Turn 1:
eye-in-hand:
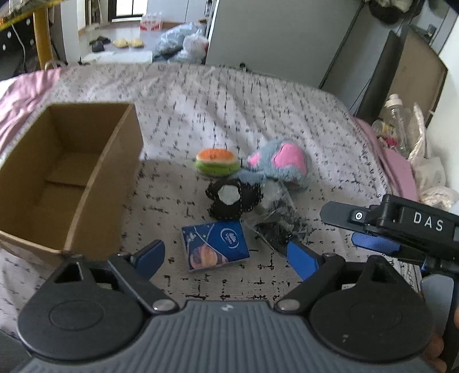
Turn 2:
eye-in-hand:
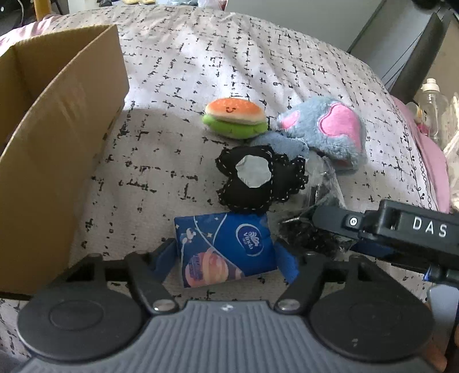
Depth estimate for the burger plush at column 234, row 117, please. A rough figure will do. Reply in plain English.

Looking through the camera, the burger plush at column 234, row 117 is about 7 in away.

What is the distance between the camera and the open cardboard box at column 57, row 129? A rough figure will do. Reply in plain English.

The range from the camera to the open cardboard box at column 57, row 129 is 4 in.

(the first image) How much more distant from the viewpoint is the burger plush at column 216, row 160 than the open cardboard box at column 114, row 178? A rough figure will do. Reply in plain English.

Measured from the camera, the burger plush at column 216, row 160 sits behind the open cardboard box at column 114, row 178 by 3 in.

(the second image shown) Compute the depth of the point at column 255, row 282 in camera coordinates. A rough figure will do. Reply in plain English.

From where the picture was taken, the point at column 255, row 282 is about 6 in away.

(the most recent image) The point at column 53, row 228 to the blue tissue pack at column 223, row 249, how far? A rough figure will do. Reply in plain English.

As the crow flies, the point at column 53, row 228 to the blue tissue pack at column 223, row 249 is 4 in.

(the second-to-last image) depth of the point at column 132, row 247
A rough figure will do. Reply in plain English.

The range from the camera to the point at column 132, row 247 is 9 in.

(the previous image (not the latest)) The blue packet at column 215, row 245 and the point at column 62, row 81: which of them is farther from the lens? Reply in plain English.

Of the blue packet at column 215, row 245 and the point at column 62, row 81, the more remote from the camera is the point at column 62, row 81.

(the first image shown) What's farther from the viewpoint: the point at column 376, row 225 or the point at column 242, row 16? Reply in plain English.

Measured from the camera, the farther of the point at column 376, row 225 and the point at column 242, row 16 is the point at column 242, row 16.

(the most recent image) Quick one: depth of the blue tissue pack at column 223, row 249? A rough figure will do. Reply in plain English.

From the lens, the blue tissue pack at column 223, row 249 is about 5 in away.

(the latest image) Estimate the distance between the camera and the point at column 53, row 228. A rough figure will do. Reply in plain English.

The range from the camera to the point at column 53, row 228 is 4 in.

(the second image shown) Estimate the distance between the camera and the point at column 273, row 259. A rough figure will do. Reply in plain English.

From where the picture was taken, the point at column 273, row 259 is about 6 in away.

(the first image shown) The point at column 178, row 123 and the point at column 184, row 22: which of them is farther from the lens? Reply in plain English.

From the camera's viewpoint, the farther of the point at column 178, row 123 and the point at column 184, row 22 is the point at column 184, row 22.

